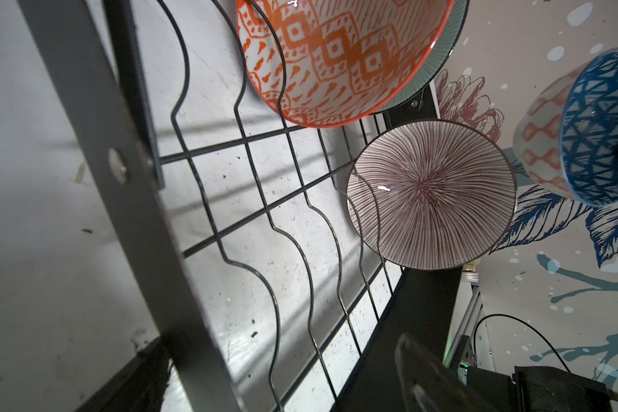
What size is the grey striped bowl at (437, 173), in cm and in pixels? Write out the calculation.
Actual size ≈ 10.9 cm
Opposite edges: (430, 119), (433, 269)
Size in the image = sqrt((433 - 430)^2 + (269 - 119)^2) = 150 px
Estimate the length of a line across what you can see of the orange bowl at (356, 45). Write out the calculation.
Actual size ≈ 10.2 cm
Opposite edges: (246, 63), (422, 63)
Size in the image = 422 - 246 = 176 px
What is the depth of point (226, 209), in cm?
13.9
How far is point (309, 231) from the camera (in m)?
0.187
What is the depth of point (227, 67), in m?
0.155
